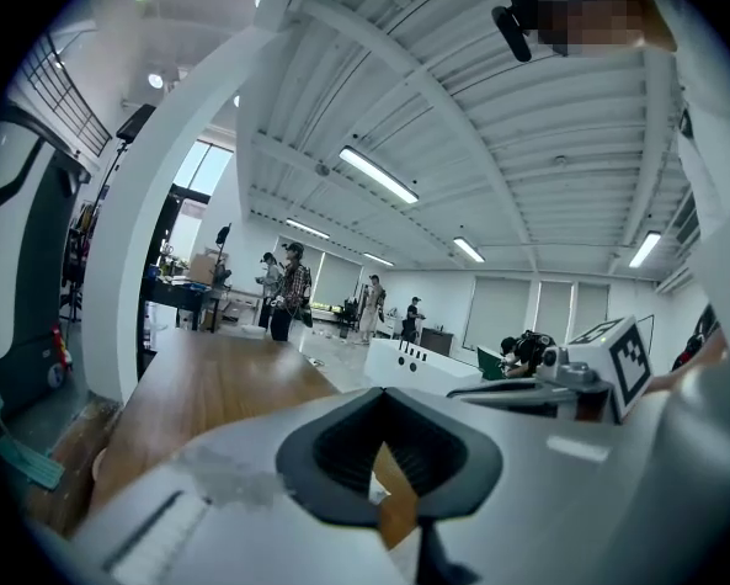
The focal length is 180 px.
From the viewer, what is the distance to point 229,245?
15.602 ft

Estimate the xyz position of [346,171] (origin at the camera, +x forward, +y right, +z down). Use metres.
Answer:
(2.521, -0.296, -1.825)

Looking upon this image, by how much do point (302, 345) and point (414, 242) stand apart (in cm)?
346.9

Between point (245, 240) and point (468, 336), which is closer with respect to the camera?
point (468, 336)

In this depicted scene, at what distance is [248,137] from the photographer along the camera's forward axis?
176.7 cm

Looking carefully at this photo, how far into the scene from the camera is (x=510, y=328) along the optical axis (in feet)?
11.894

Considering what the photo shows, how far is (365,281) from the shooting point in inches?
202.85

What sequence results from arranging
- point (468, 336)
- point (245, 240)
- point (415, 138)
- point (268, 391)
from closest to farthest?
point (268, 391) < point (415, 138) < point (468, 336) < point (245, 240)

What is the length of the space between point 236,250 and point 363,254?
147.99 inches

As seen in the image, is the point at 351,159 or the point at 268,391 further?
the point at 351,159

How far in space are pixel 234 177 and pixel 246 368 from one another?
6491 mm

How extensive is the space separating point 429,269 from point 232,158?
6929 millimetres

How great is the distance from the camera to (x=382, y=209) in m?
3.010

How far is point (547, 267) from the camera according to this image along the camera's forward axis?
313.4 centimetres

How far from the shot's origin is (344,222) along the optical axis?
4.389 metres

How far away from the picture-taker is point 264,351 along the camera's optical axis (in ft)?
2.558

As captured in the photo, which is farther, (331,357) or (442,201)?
(331,357)

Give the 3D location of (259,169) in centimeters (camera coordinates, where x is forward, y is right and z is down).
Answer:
(283.3, -198.1, -226.3)

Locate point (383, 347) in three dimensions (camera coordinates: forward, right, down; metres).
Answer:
(2.536, 0.254, 0.779)

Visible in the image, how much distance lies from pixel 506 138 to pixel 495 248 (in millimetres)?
2633

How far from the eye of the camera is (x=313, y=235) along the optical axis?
202.61 inches

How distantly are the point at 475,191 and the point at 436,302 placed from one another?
10.471 feet

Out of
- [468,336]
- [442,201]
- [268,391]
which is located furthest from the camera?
[468,336]
